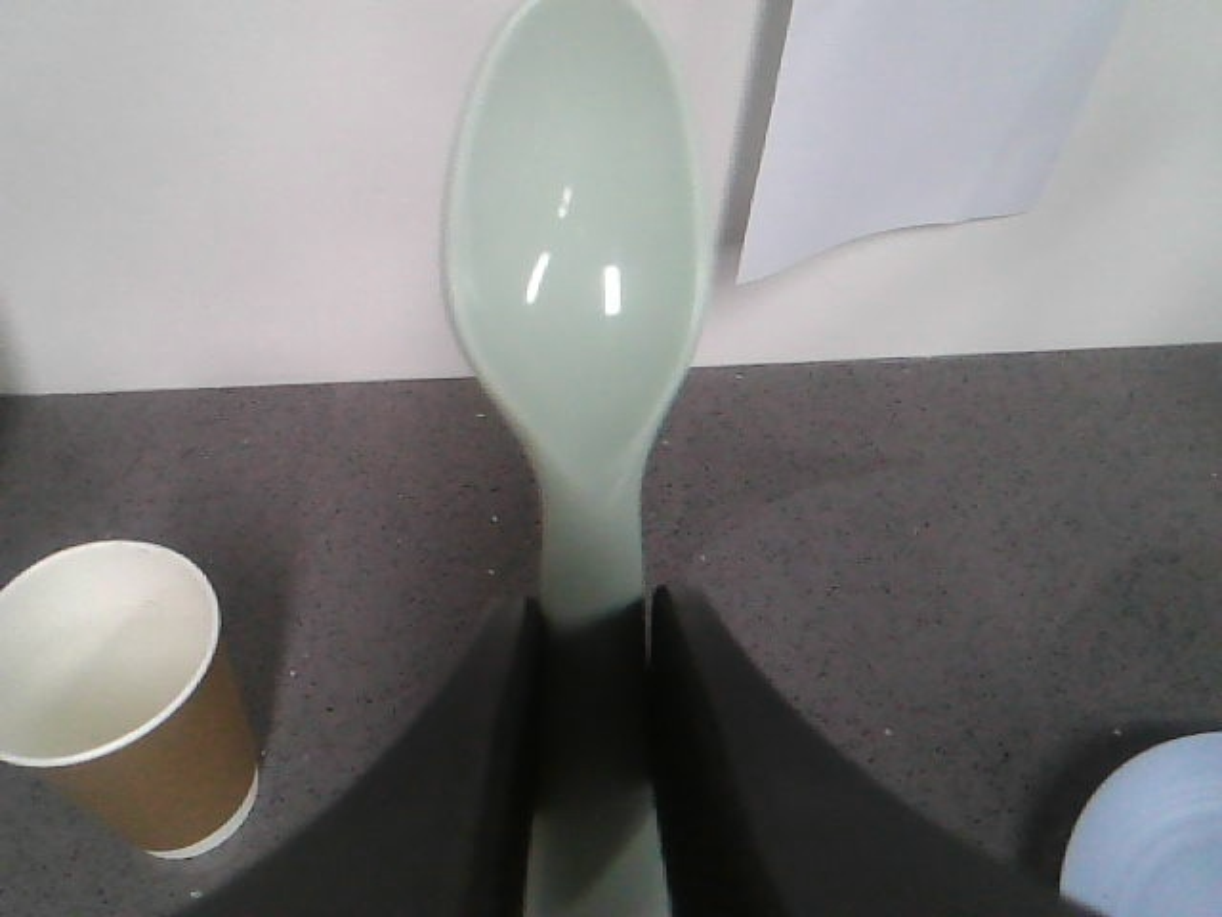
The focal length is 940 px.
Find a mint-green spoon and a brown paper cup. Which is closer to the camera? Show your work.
Mint-green spoon: at (579, 249), depth: about 14.2 cm
Brown paper cup: at (126, 690), depth: about 39.2 cm
Compare the depths: 14.2 < 39.2
Closer: mint-green spoon
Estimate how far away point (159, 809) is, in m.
0.358
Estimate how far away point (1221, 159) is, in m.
0.550
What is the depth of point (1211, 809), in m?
0.418
